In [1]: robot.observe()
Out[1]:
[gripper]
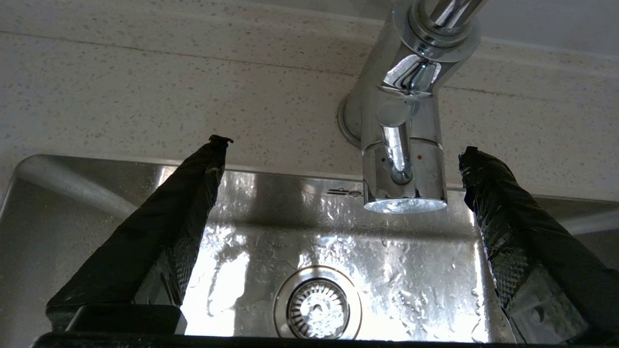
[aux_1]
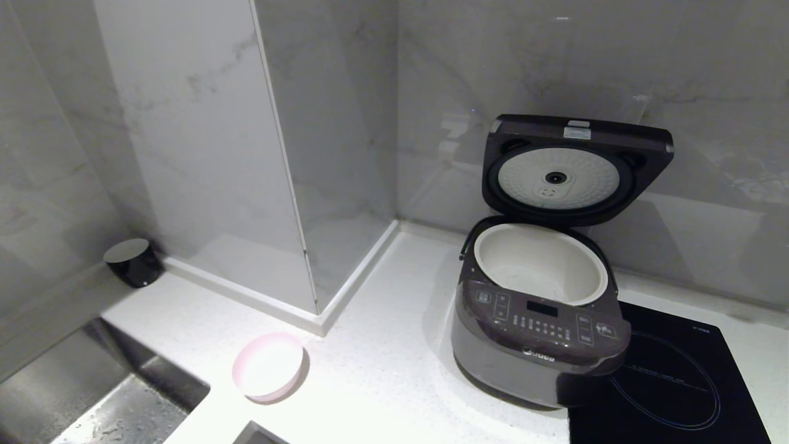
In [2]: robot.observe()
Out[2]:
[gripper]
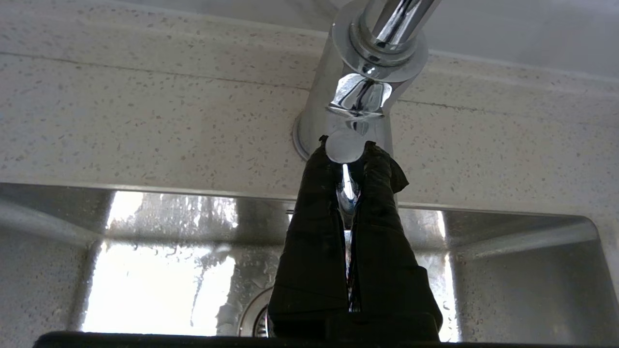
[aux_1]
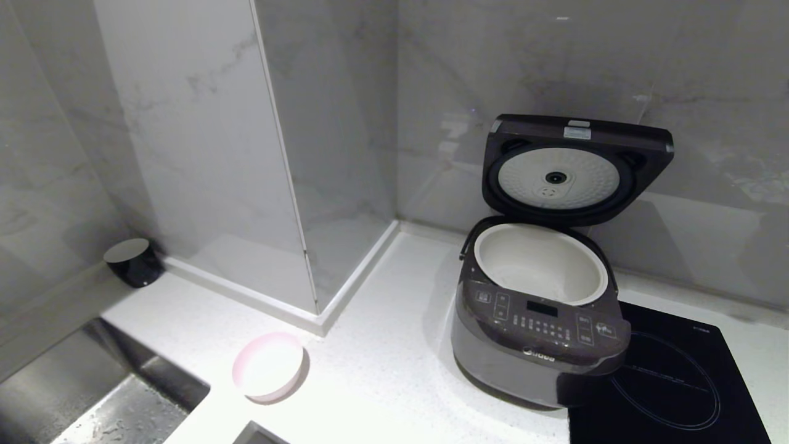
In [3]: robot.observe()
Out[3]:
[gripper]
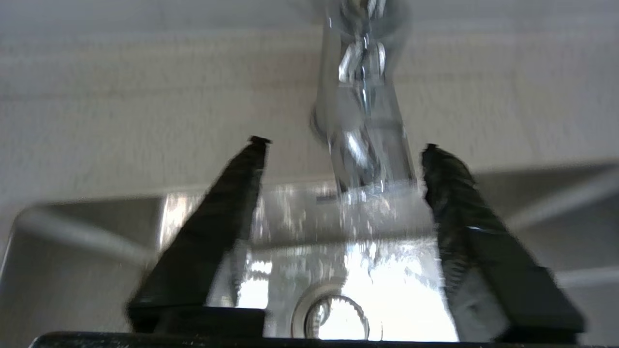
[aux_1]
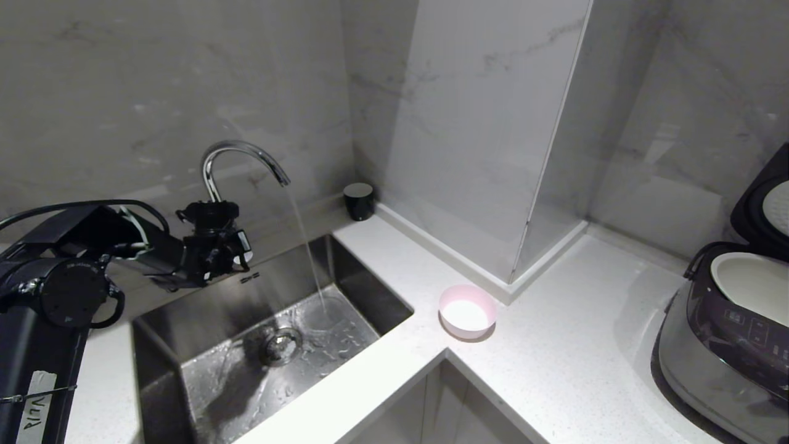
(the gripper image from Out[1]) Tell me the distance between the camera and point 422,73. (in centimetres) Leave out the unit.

17.3

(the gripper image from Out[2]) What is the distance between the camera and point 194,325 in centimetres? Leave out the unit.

37.3

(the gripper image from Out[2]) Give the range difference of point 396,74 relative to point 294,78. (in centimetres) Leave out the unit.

-9.9

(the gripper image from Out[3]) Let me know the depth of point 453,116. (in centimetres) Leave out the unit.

28.1

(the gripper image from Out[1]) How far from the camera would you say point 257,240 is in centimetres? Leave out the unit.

42.2

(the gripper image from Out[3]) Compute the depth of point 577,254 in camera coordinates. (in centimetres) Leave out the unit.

31.1

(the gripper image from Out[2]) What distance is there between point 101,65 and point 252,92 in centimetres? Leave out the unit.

11.1

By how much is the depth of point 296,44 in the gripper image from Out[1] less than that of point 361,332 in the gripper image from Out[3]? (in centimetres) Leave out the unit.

14.2

